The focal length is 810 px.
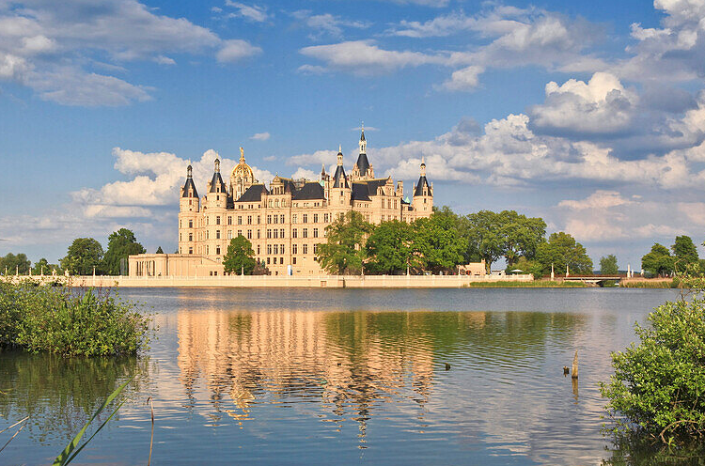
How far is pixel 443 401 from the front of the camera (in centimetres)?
1768

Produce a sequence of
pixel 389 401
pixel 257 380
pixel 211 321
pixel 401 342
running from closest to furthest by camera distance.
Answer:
pixel 389 401, pixel 257 380, pixel 401 342, pixel 211 321

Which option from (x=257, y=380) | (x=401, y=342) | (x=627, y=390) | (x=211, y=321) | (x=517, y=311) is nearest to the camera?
(x=627, y=390)

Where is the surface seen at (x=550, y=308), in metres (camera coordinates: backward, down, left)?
(-60.14, 5.57, -14.44)

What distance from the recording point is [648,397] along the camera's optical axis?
13.5m

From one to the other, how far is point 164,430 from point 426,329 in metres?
25.4

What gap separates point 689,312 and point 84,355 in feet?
56.2

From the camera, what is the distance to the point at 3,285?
83.3 feet

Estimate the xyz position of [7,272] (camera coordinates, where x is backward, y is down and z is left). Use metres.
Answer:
(-25.41, 1.27, 11.02)

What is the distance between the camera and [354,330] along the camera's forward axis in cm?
3812

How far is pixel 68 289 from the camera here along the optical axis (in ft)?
81.3

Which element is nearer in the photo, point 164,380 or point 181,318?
point 164,380

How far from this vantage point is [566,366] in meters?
23.7

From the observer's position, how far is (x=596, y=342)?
1270 inches

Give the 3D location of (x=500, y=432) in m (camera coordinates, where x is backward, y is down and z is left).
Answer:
(-14.60, 3.59, -2.65)

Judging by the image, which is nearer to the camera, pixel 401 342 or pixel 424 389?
pixel 424 389

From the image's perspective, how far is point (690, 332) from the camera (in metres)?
13.2

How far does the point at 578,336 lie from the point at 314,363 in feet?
49.1

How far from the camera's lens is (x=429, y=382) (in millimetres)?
20493

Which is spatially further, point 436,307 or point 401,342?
point 436,307

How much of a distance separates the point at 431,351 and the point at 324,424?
1349 cm

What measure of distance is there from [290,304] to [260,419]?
5111 cm

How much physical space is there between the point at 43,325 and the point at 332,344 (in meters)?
11.1
